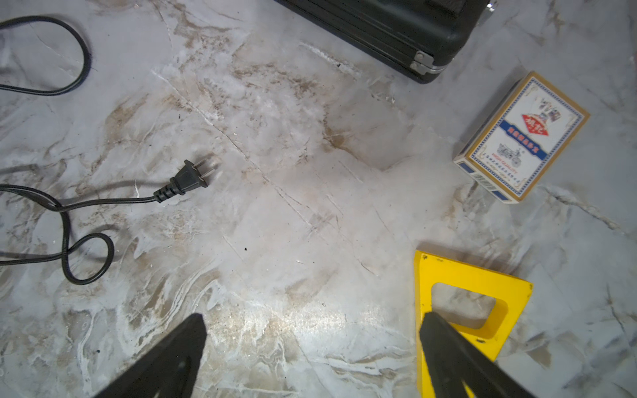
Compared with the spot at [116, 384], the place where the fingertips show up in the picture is higher.
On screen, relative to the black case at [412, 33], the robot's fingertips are lower.
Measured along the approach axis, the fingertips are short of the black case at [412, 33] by 14 centimetres.
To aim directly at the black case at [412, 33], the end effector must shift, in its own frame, up.
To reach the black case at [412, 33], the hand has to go right.
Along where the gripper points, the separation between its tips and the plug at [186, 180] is 14 centimetres.
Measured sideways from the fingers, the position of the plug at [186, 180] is 13 centimetres to the left.
